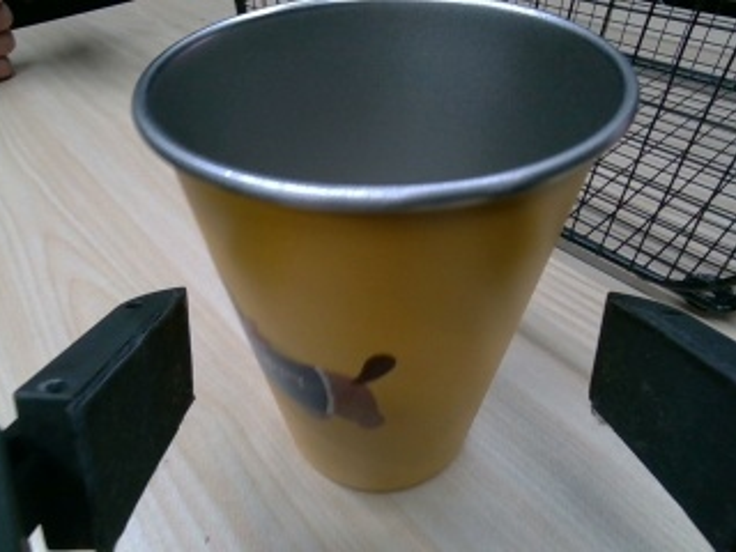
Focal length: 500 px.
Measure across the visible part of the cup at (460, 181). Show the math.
Real span ≈ 7.5 cm
Edge pixels: (230, 296), (636, 94)
Apparent span = √((636 − 230)² + (296 − 94)²) = 453 px
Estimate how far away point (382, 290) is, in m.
0.076
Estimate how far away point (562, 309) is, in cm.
19.4
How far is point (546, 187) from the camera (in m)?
0.064
